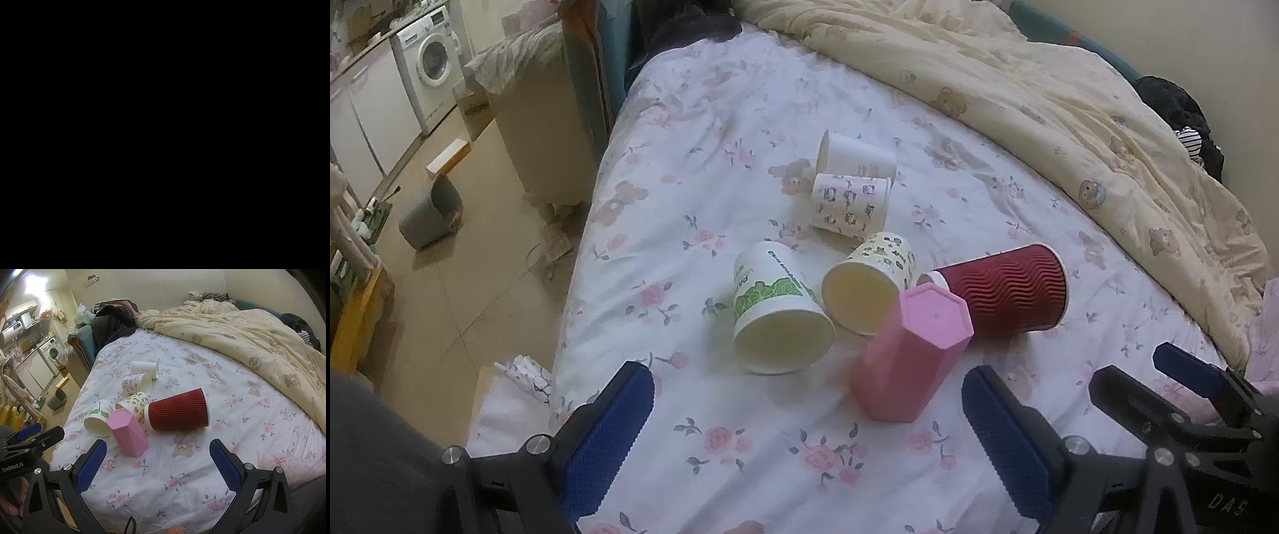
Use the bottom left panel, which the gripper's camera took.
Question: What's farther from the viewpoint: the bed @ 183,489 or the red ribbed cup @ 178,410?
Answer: the red ribbed cup

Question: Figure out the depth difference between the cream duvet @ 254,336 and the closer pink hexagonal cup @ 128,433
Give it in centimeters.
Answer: 19.6 cm

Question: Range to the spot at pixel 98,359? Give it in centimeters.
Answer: 58.8 cm

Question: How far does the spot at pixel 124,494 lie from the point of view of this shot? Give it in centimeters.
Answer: 19.0 cm

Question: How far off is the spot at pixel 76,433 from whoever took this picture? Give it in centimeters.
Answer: 29.8 cm

